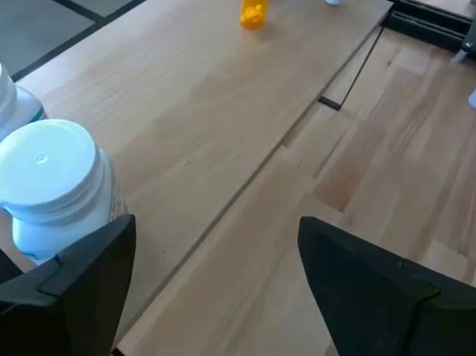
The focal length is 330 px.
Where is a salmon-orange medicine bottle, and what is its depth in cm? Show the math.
Position in the image: (249, 9)
Edges: (241, 6), (266, 9)
Size in the image = sqrt((266 - 241)^2 + (9 - 6)^2) = 25 px
Physical size ≈ 2.3 cm
Depth = focal length * physical size / size in the image = 330 * 2.3 / 25 = 30.4 cm
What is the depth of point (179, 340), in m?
0.296
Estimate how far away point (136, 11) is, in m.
0.322
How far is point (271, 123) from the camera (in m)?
0.241
